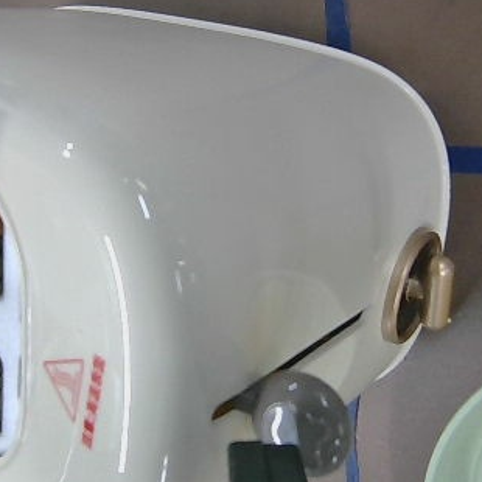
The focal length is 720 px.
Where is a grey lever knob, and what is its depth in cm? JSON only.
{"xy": [300, 417], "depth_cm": 15.4}
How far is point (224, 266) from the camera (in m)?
0.156
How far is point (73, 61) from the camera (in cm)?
18.6
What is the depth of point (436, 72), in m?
0.259
